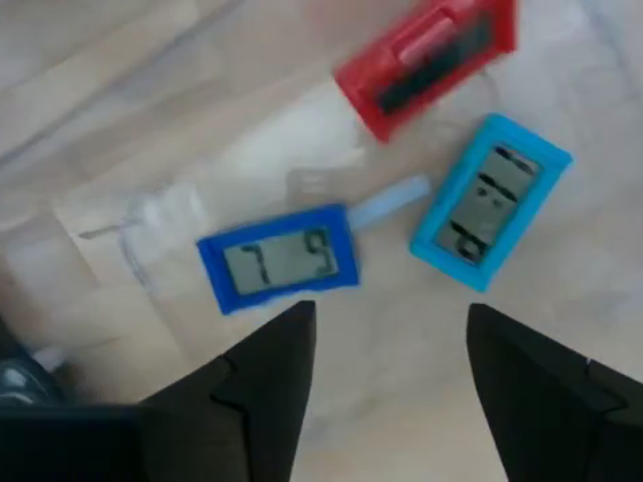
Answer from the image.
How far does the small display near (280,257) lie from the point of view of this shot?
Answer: 7.2 inches
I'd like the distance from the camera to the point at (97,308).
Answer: 8.6 inches
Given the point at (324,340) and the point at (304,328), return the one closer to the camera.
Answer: the point at (304,328)
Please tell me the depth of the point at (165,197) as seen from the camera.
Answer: 7.9 inches
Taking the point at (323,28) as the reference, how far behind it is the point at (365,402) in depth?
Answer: 1.4 inches
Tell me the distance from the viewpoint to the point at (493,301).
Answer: 7.5 inches
